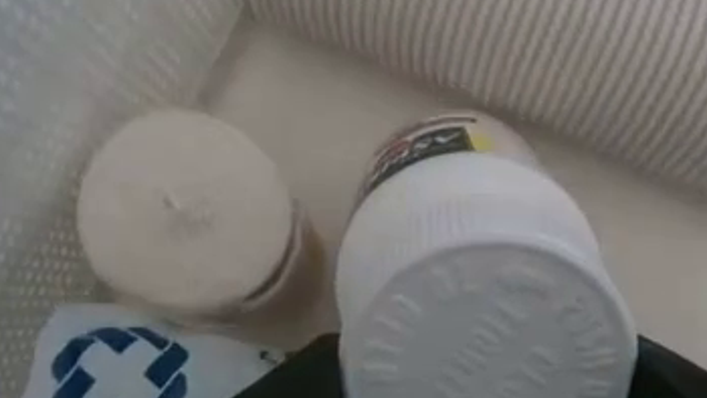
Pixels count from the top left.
Question: Where in the image do you see a white pill bottle, and how far from the camera (in cm)?
Answer: [489, 346], 9.0 centimeters

